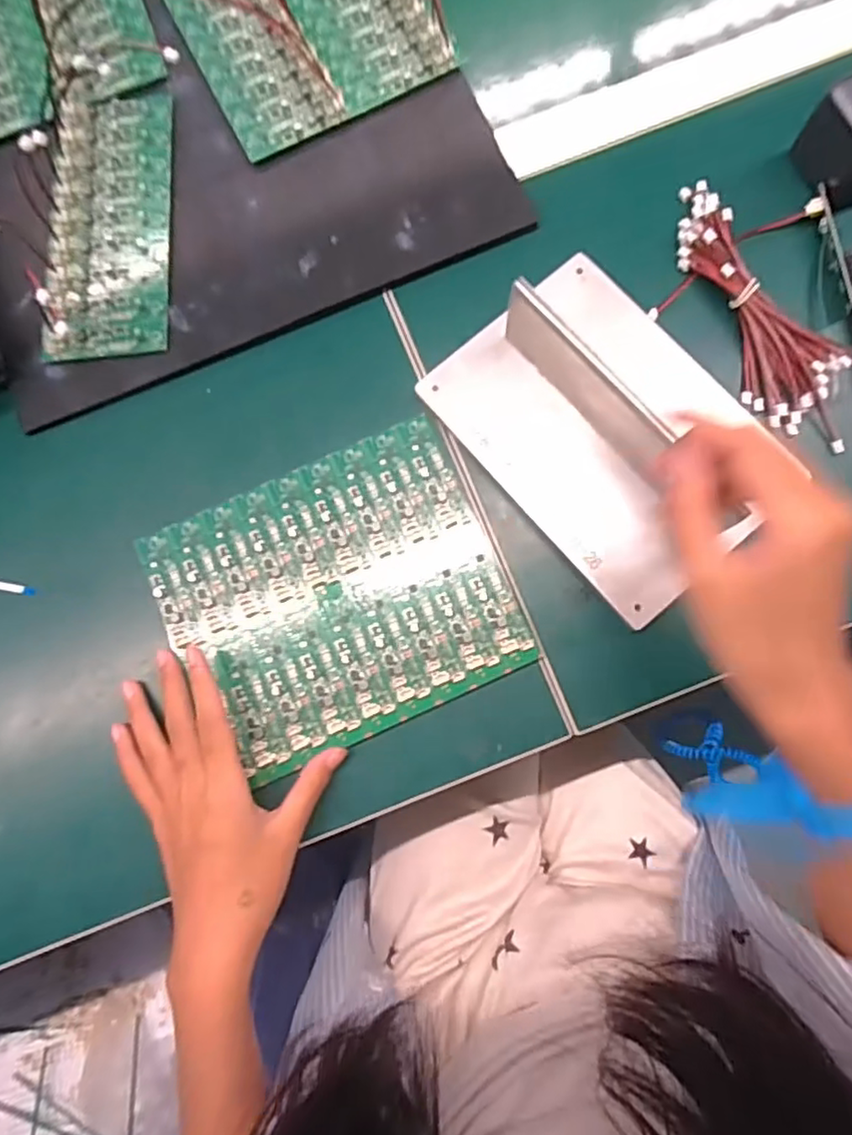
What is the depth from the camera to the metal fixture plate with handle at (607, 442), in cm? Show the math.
Opposite edges: (442, 361), (679, 597)
Real size across the line of sight ≈ 19.3 cm
Size in pixels = √((679 − 442)² + (597 − 361)²) = 334 px
Focal length ≈ 630 px
Depth = focal length × real size ÷ size in pixels = 630 × 19.3 ÷ 334 = 36.4 cm
